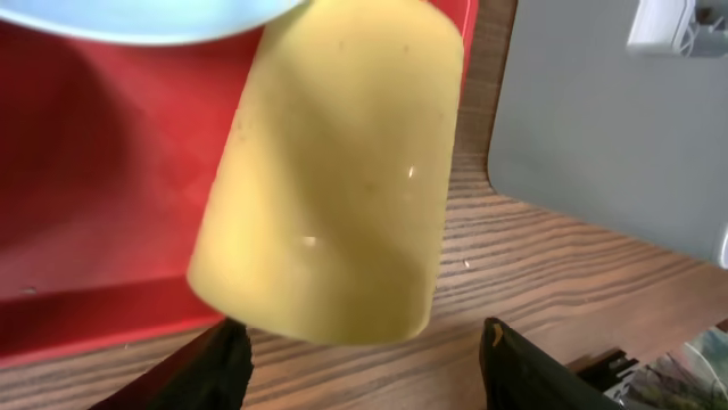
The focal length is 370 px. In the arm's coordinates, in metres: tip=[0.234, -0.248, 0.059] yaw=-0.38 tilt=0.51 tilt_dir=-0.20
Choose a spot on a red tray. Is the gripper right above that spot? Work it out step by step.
Red tray: at (117, 112)
Spot straight below the gripper: (279, 232)
Offset right in the picture ≈ -0.048 m
Offset up in the picture ≈ 0.052 m
Picture right, in the arm's axes = (cos(yaw), sin(yaw)) = (cos(-0.38), sin(-0.38)) = (0.929, -0.371)
Picture up, in the arm's axes = (-sin(yaw), cos(yaw)) = (0.371, 0.929)
Move = offset right × picture right + offset up × picture up = -0.048 × (0.929, -0.371) + 0.052 × (0.371, 0.929) = (-0.025, 0.066) m
Goal = tip + move = (0.234, -0.248) + (-0.025, 0.066) = (0.209, -0.182) m
Length of the move = √((-0.025)² + 0.066²) = 0.071 m
Lined up (within 0.02 m)? 0.071 ≥ 0.02, so no
